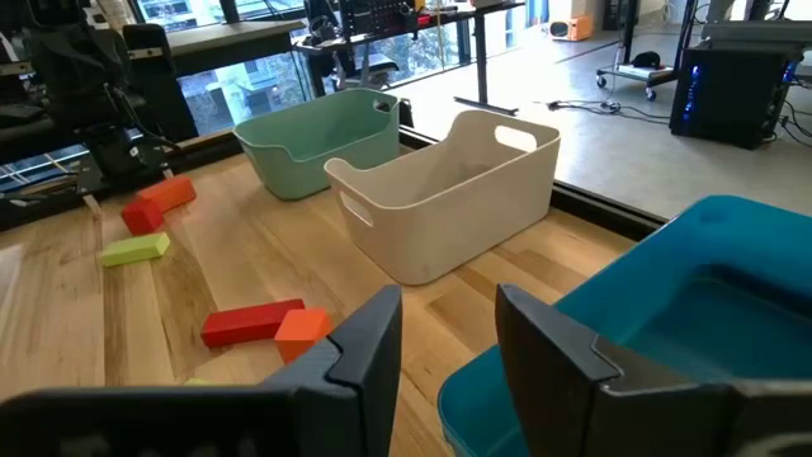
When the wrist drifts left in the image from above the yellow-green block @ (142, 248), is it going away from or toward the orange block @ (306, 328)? away from
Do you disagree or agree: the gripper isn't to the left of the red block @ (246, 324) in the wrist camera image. agree
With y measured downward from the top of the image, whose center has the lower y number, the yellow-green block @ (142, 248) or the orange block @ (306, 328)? the yellow-green block
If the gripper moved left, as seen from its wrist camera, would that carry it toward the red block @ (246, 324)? yes
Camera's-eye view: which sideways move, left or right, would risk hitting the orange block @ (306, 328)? left
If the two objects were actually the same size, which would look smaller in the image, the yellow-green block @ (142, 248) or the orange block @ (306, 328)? the yellow-green block
